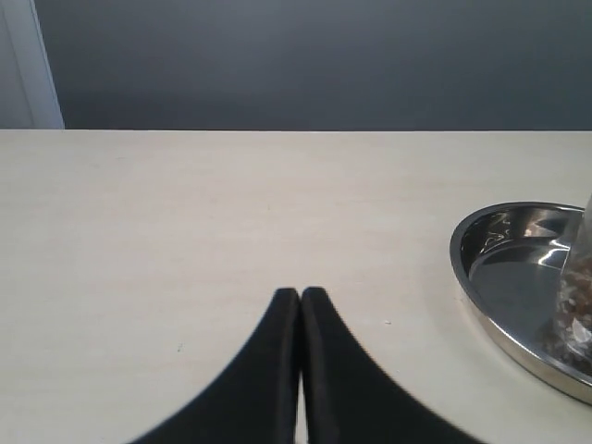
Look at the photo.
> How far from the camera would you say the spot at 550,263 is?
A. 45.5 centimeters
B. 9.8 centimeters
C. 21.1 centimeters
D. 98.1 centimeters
A. 45.5 centimeters
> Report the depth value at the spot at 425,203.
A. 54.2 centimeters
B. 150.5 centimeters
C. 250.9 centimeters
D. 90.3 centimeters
A. 54.2 centimeters
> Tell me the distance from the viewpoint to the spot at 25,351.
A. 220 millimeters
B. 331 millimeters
B. 331 millimeters
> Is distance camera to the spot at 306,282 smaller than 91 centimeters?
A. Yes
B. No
A. Yes
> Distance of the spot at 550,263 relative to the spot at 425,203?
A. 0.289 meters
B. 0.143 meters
B. 0.143 meters
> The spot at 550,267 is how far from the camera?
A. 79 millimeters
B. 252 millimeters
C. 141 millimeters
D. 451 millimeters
D. 451 millimeters
